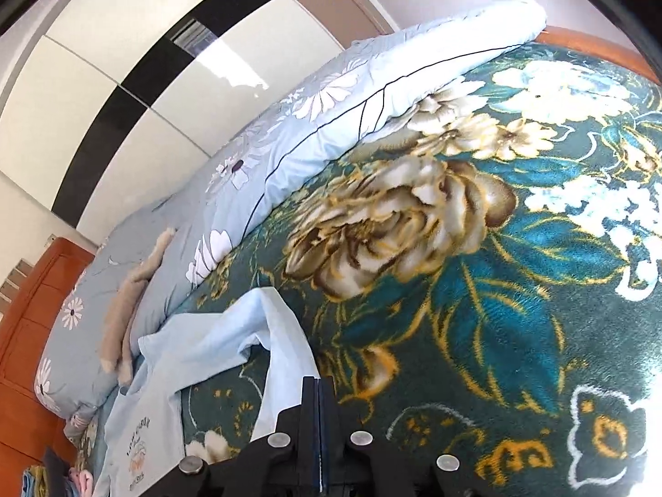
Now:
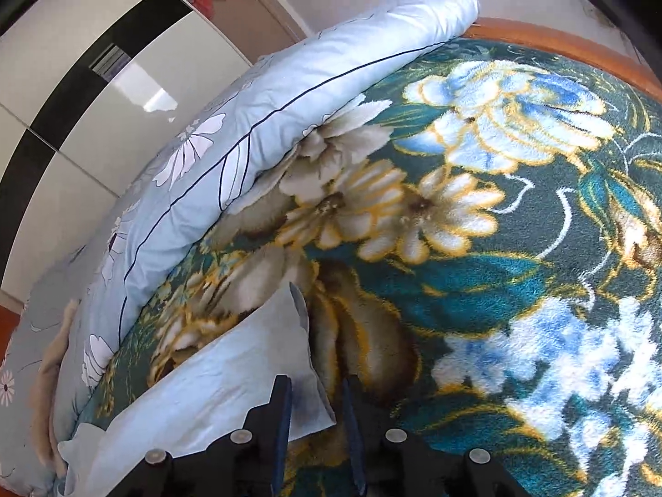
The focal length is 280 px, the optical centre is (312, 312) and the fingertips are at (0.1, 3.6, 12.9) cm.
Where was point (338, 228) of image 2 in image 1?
[458, 146]
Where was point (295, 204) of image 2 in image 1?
[423, 135]
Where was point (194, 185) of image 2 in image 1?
[340, 116]
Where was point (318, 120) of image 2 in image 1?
[432, 90]
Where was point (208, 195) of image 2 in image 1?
[351, 125]
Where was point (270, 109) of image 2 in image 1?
[399, 75]
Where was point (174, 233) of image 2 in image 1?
[319, 148]
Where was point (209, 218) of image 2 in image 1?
[349, 143]
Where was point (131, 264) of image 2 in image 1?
[274, 168]
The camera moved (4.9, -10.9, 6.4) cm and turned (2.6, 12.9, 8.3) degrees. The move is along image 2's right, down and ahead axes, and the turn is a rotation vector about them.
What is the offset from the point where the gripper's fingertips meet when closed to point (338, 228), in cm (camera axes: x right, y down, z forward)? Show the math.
In image 1: (458, 146)
Lens distortion: too large to triangulate
Estimated depth ≈ 17.0 cm
Right of the camera = (x - centre x) * depth / focal length = (338 - 312) * 17.0 / 280 = 1.6 cm
Down from the camera = (y - centre y) * depth / focal length = (228 - 312) * 17.0 / 280 = -5.1 cm
From the fingertips = (right, down, depth) - fingertips = (1.6, -5.1, 17.0) - (0.1, 3.6, 12.9) = (1.5, -8.7, 4.1) cm
Between the fingers? no
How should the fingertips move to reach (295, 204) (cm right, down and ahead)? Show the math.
In image 1: (423, 135)
Lens distortion: too large to triangulate
Estimated depth ≈ 20.8 cm
Right of the camera ≈ -1.3 cm
Down from the camera ≈ -8.5 cm
From the fingertips = (right, down, depth) - fingertips = (-1.3, -8.5, 20.8) - (0.1, 3.6, 12.9) = (-1.4, -12.1, 7.9) cm
Between the fingers? no
